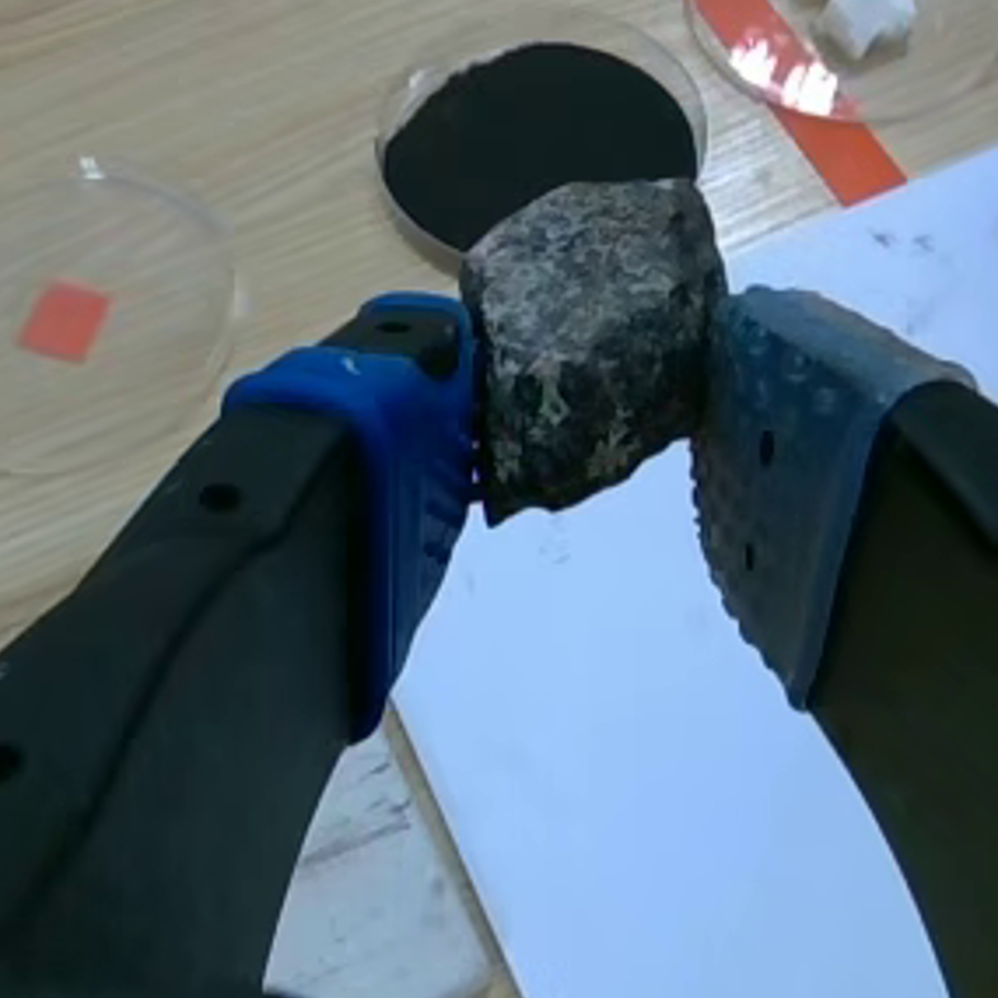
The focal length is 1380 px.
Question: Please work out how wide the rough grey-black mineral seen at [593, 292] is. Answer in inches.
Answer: approximately 1.0 inches

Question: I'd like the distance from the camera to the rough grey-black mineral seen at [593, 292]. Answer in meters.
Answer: approximately 0.142 meters

